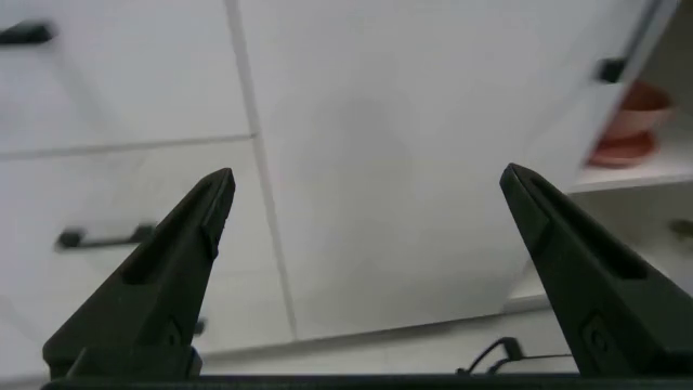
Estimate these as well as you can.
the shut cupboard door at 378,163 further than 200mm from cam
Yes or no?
Yes.
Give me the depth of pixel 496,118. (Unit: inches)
14.5in.
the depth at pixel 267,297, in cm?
51.1cm.
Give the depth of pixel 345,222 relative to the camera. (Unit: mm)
432mm.
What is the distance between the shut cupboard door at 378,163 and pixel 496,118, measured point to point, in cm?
12.9cm.
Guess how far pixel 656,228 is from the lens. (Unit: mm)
710mm.
